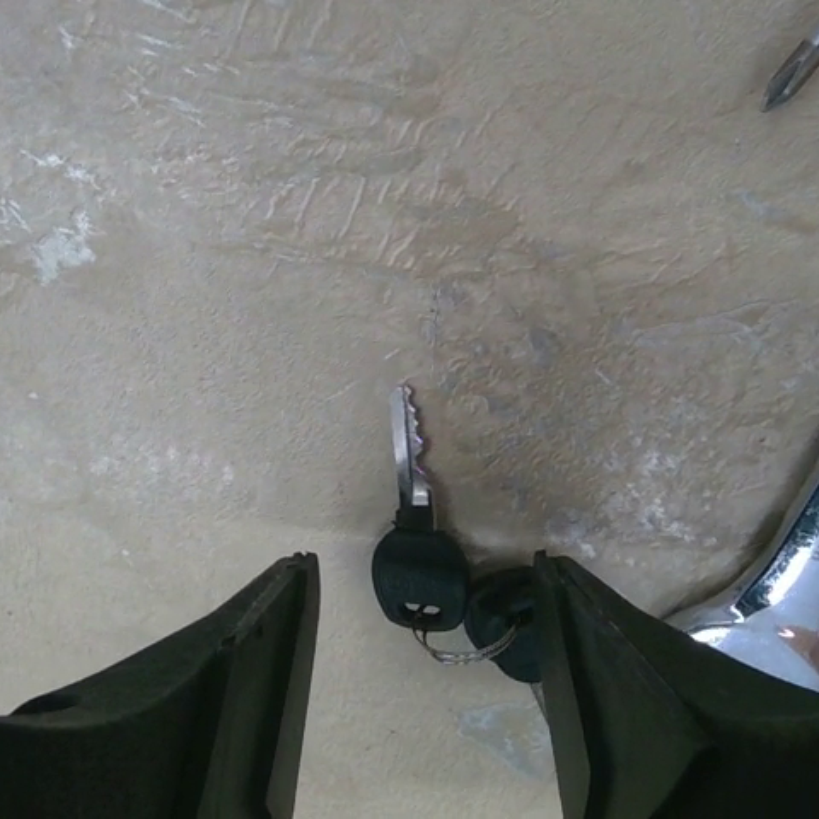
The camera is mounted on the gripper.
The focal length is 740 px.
**Question:** If every pixel's x is replaced by image width minus x, does the screwdriver at x=807, y=55 then sit to the right or left of the key at x=420, y=562?
(A) left
(B) right
**Answer:** (A) left

**Question:** If the items were listed from top to bottom as they appear in the image, would the shiny chrome wrench at x=766, y=621 come before the screwdriver at x=807, y=55?
(A) no
(B) yes
**Answer:** (A) no

**Question:** If you number the objects in this photo along a horizontal line so that the screwdriver at x=807, y=55 gets a smaller number than the key at x=420, y=562, do you start counting from the left or right?
(A) right
(B) left
**Answer:** (A) right

**Question:** Which half of the photo could be discarded by mistake without losing the shiny chrome wrench at x=766, y=621, right or left?
(A) left
(B) right
**Answer:** (A) left

**Question:** If paint floods the photo upward from the bottom, does the screwdriver at x=807, y=55 stay clear of it longer than the shiny chrome wrench at x=766, y=621?
(A) yes
(B) no
**Answer:** (A) yes

**Question:** After a horizontal flip of this photo, the gripper would be on which side of the shiny chrome wrench at x=766, y=621: left or right?
(A) right
(B) left
**Answer:** (A) right

